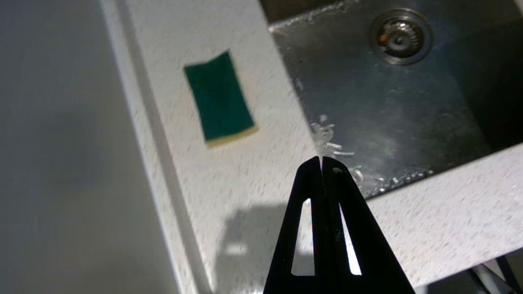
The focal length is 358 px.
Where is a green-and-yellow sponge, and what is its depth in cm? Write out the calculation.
Position in the image: (219, 98)
Endpoints: (195, 107), (242, 91)
Apparent size = sqrt((242 - 195)^2 + (107 - 91)^2) = 50 px
Actual size: about 5.7 cm
Depth = focal length * actual size / apparent size = 358 * 5.7 / 50 = 40.8 cm
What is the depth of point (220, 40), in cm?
43.1
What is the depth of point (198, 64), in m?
0.423
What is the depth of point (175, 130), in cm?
40.5
